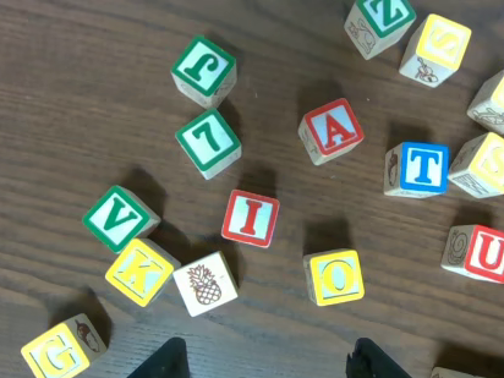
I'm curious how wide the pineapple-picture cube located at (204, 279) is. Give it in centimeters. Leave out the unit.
3

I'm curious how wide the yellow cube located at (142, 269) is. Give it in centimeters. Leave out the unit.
3

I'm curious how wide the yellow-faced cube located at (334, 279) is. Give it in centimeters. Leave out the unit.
3

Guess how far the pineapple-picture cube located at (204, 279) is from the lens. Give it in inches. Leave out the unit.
9

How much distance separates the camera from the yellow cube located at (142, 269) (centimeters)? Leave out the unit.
23

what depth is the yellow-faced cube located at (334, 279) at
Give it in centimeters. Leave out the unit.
24

